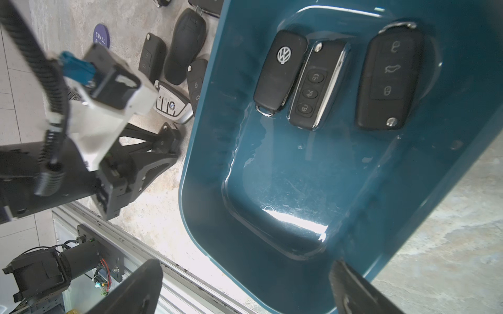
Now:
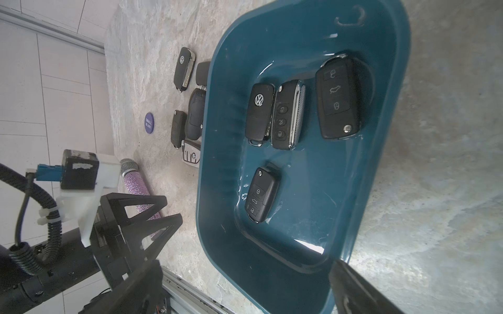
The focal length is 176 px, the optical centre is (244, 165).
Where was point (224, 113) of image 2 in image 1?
[235, 61]
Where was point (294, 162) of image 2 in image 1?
[308, 144]
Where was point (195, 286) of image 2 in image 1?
[156, 250]
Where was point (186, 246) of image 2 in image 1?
[149, 209]
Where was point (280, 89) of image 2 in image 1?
[317, 48]
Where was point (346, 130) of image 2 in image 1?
[388, 123]
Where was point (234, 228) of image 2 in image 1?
[220, 203]
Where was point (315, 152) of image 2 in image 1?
[336, 139]
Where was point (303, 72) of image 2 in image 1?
[352, 32]
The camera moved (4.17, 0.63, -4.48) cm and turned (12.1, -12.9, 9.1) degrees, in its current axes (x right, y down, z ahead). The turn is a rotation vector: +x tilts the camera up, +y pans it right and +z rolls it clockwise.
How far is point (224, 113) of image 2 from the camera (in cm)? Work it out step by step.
In image 1: (235, 61)
Lens distortion: small, but non-square pixels can throw off triangulation
Depth by eye ≈ 21.3 cm
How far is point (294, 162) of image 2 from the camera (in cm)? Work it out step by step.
In image 1: (308, 144)
Lens distortion: small
Corrected for the turn = (308, 144) rotated by (-12.1, 12.9, -9.1) degrees = (355, 167)
Disparity in x = 355 - 294 = 61 px
Pixels from centre = 355 - 244 = 111 px
Depth = (focal length · move right - pixels from centre · move ahead) / disparity = (176 · 4.17 - 111 · (-4.48)) / 61 = (733.92 - (-497.28)) / 61 = 1231.2 / 61 = 20.2 cm
